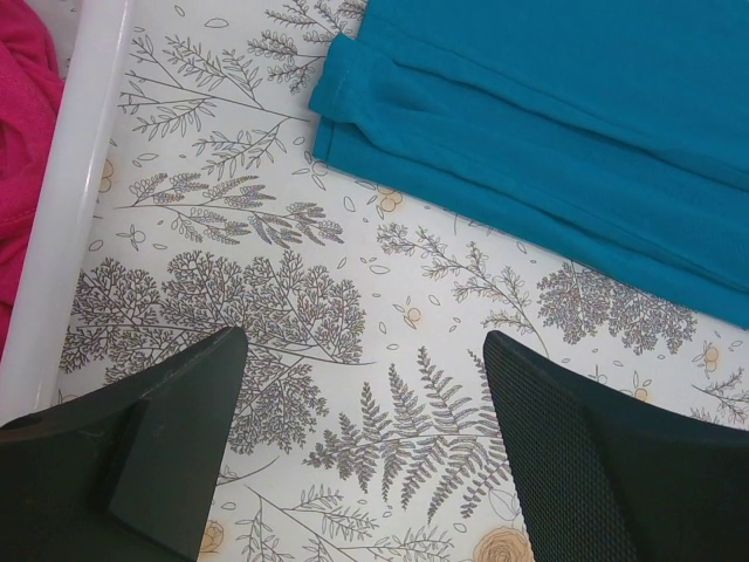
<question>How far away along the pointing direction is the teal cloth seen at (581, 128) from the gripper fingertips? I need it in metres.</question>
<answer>0.165m.</answer>
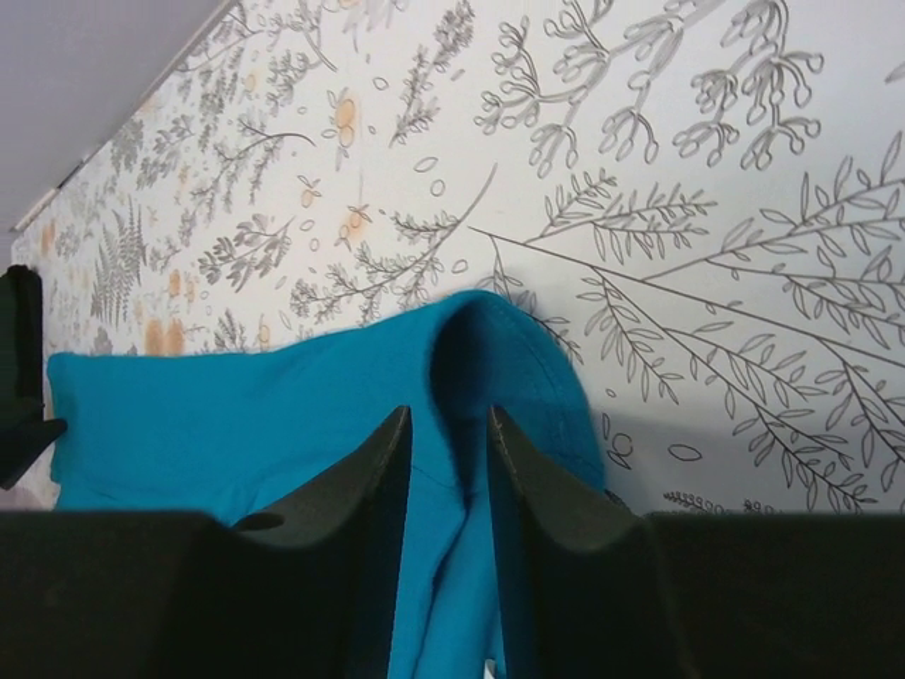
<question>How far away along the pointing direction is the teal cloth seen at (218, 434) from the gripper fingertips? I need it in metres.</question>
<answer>0.083m.</answer>
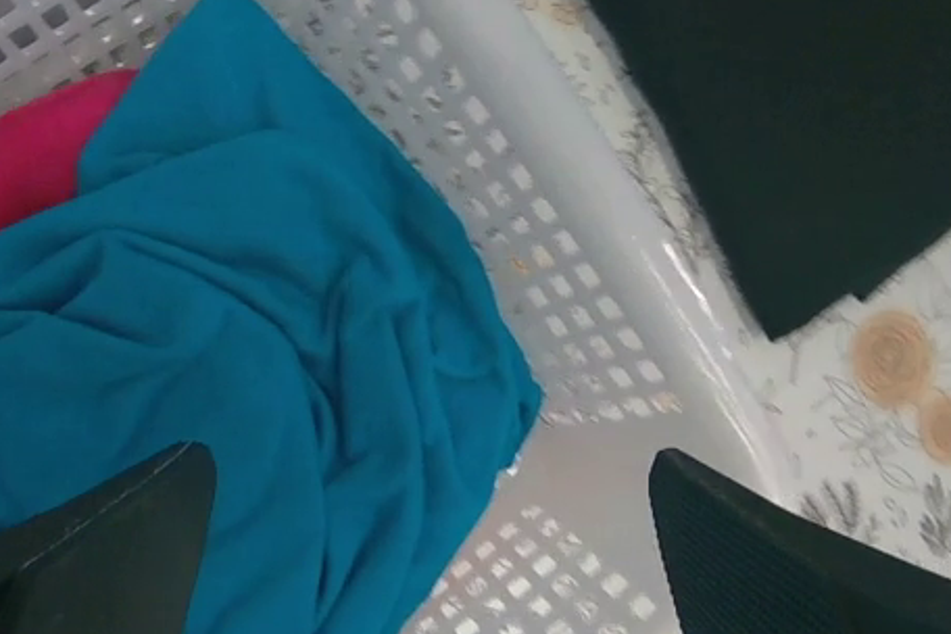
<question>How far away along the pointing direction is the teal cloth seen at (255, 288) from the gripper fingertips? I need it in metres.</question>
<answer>0.080m.</answer>
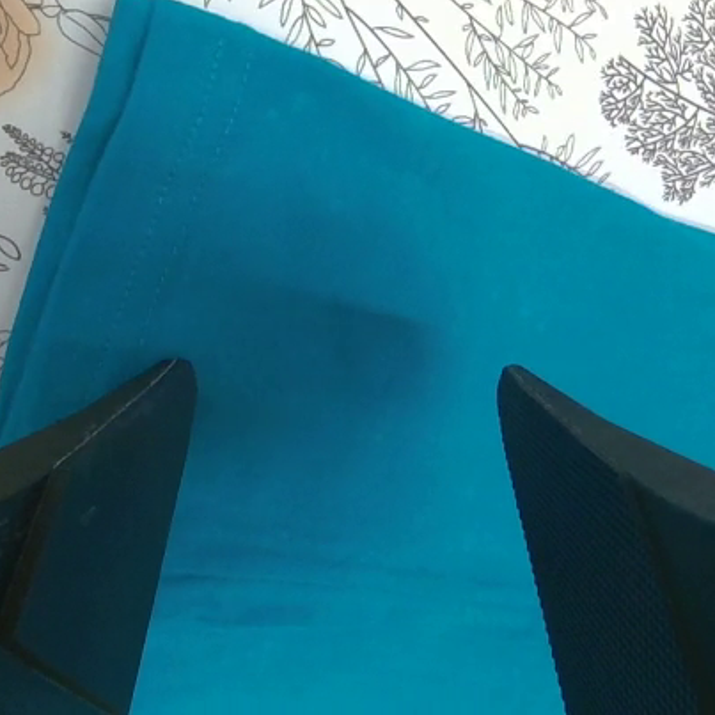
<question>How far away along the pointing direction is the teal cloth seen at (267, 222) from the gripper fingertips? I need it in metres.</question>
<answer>0.027m.</answer>
